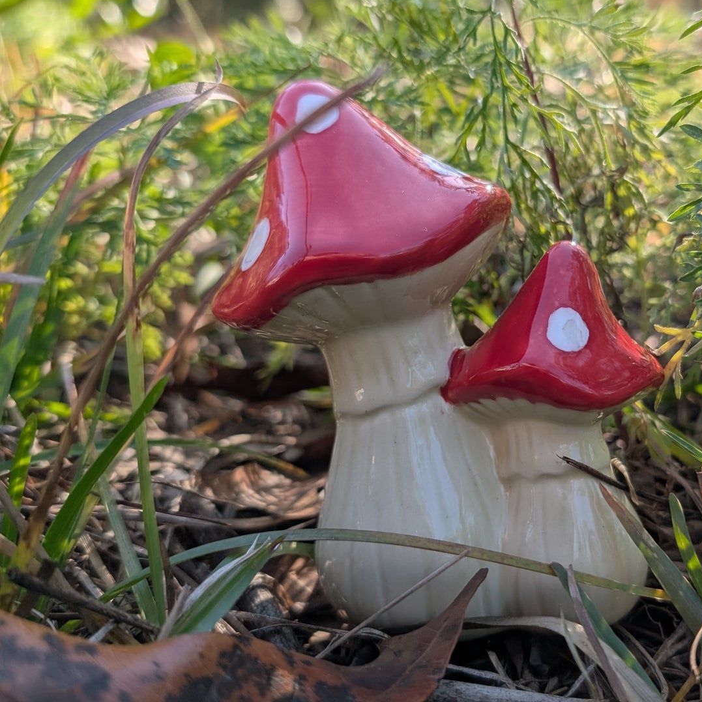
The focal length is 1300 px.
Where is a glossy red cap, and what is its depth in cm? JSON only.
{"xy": [348, 209], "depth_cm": 21.6}
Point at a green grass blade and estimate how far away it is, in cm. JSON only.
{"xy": [394, 540], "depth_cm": 21.2}
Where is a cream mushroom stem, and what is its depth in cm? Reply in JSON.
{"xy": [400, 442], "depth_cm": 22.7}
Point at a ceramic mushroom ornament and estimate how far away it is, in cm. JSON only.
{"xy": [417, 377], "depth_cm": 22.9}
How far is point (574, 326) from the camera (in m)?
0.219
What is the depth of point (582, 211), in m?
0.265
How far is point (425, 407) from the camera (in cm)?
22.9
